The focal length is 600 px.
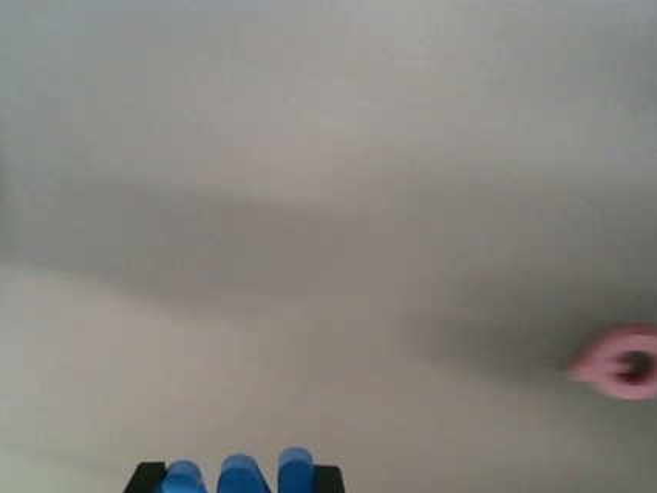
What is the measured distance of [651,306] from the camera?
0.788 feet

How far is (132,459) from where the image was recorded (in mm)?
329

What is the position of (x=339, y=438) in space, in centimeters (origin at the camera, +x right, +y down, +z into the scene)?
(0.5, 9.6, 29.6)

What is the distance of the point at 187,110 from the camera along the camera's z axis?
0.23m

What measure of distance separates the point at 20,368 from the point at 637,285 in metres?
0.30

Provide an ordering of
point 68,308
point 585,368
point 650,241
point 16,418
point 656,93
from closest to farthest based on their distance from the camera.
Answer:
point 656,93
point 650,241
point 585,368
point 68,308
point 16,418

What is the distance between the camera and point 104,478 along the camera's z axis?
341mm

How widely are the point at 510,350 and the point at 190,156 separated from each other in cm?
15.5

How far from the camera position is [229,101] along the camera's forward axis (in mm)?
224

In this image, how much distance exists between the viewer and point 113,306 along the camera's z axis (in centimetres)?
27.7

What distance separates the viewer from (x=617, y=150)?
0.21 meters

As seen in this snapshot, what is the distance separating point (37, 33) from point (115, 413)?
19.4cm

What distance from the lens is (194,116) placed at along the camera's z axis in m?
0.23

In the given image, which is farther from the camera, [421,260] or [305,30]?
[421,260]

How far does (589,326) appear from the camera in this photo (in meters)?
0.25

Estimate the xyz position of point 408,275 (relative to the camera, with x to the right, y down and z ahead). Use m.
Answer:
(0.032, 0.012, 0.248)

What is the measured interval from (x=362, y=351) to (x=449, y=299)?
46 millimetres

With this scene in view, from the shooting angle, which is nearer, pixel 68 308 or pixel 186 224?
pixel 186 224

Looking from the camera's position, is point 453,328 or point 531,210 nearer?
point 531,210

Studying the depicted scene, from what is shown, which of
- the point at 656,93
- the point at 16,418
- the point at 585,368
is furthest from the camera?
the point at 16,418

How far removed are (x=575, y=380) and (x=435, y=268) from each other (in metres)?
0.08

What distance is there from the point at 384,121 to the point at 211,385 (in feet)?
0.51

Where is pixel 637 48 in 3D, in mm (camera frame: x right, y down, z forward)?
(96, -61, 200)
